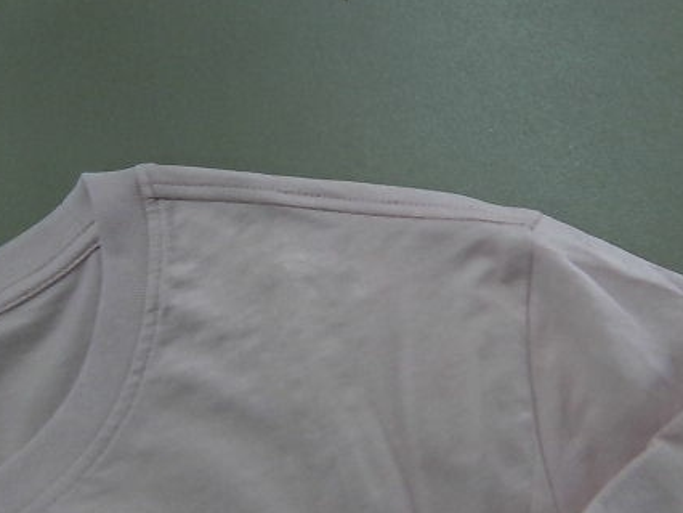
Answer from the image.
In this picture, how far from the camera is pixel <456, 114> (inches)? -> 9.8
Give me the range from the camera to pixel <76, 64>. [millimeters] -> 285
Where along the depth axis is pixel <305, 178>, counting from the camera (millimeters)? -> 251
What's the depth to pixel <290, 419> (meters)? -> 0.225
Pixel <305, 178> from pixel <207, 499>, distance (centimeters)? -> 10.5
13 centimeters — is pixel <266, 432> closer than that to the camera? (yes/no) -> no
